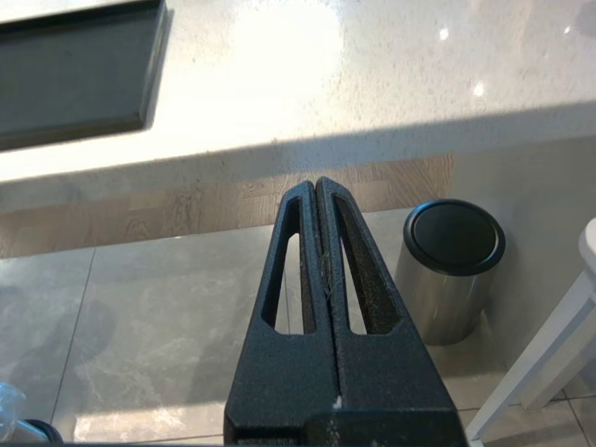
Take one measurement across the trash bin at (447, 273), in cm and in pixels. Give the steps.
Real size ≈ 18.5 cm
Endpoints: (400, 256), (488, 288)
Apparent size = √((488 − 400)² + (288 − 256)²) = 94 px
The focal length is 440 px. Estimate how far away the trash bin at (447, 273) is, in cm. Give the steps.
Depth = focal length × real size ÷ apparent size = 440 × 18.5 ÷ 94 = 86.6 cm
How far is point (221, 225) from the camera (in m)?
1.38
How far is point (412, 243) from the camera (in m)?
0.90
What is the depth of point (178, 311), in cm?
119.6
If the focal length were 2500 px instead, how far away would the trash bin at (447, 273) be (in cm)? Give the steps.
Depth = focal length × real size ÷ apparent size = 2500 × 18.5 ÷ 94 = 492.0 cm
